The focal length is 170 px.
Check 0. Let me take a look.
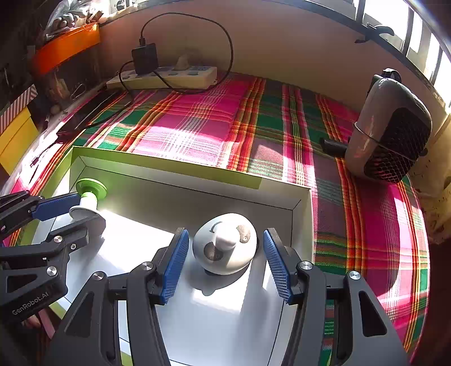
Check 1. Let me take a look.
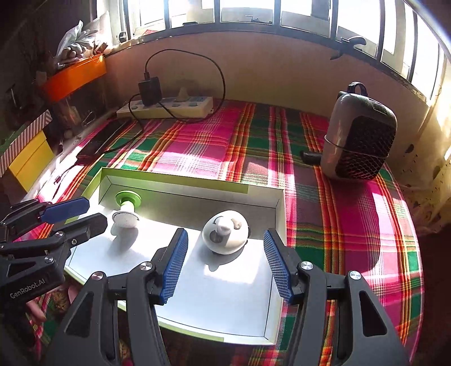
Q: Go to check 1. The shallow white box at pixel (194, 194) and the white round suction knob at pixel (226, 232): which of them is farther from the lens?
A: the shallow white box
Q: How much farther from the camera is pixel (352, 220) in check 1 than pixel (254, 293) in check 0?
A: 7.7 cm
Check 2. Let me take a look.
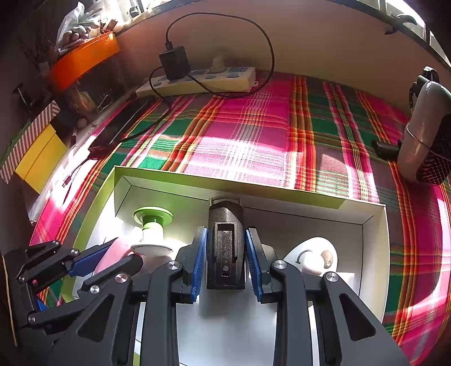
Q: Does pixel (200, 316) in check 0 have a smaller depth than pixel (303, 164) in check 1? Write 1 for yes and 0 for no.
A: 1
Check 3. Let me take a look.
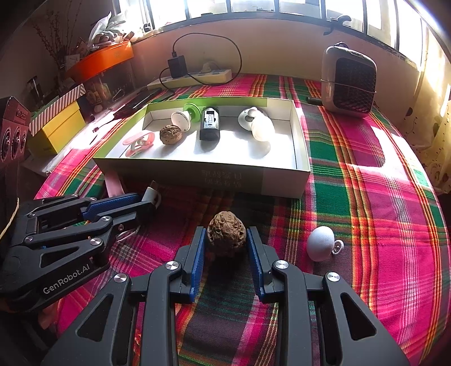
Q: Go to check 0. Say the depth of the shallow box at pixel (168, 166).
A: about 13.1 cm
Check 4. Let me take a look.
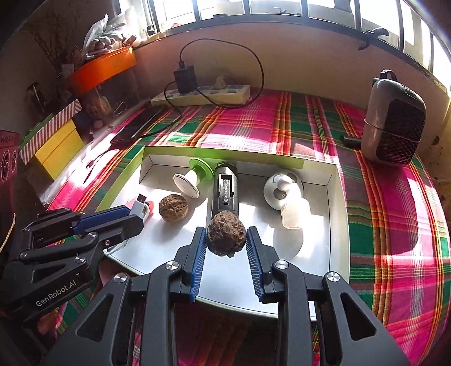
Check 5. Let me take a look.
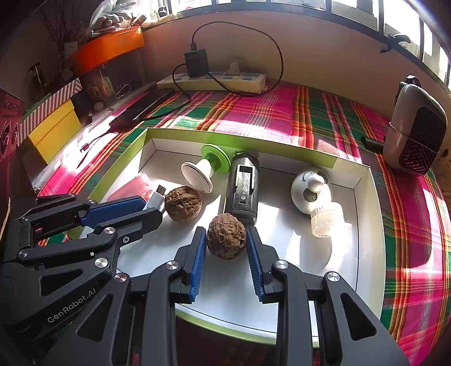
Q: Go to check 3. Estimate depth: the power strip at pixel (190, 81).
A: about 40.4 cm
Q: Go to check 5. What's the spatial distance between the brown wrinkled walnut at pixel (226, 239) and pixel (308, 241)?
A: about 7.0 cm
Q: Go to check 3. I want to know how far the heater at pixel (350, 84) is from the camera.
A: about 19.7 cm
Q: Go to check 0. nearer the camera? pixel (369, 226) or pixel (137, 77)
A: pixel (369, 226)
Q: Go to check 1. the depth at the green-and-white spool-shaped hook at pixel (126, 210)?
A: about 16.9 cm
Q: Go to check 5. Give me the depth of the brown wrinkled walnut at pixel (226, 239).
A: about 10.3 cm
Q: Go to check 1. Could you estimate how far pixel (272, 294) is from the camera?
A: about 13.2 cm
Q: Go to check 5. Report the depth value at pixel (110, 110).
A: about 35.7 cm
